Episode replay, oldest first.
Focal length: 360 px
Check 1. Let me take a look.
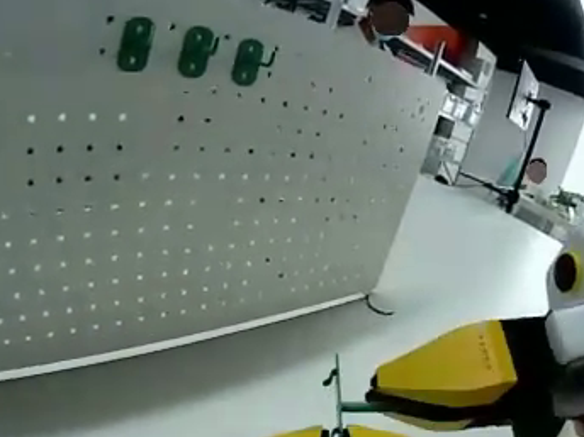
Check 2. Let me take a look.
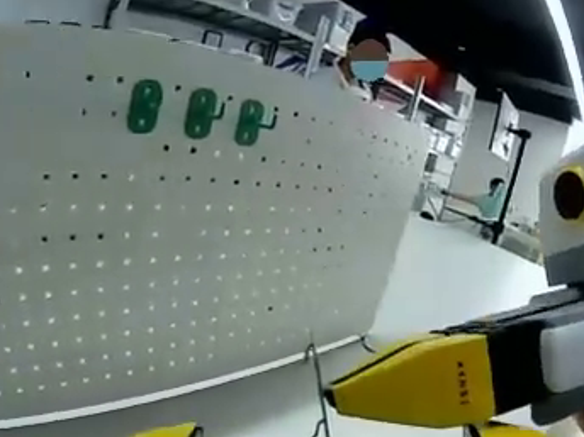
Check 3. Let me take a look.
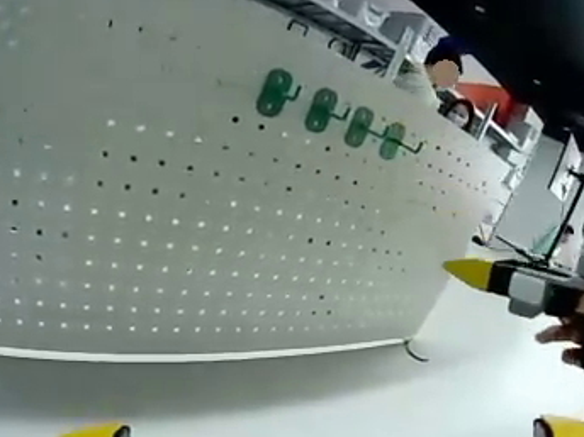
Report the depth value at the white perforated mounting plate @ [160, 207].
30.9 cm.

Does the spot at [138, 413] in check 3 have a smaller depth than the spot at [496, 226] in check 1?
Yes.

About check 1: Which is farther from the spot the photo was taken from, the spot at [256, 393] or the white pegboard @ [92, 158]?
The spot at [256, 393].

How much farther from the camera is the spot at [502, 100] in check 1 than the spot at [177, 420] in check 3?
442.0 cm.

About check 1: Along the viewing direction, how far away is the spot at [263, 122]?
34.0 cm.

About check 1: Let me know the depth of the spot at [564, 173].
432.3 cm.

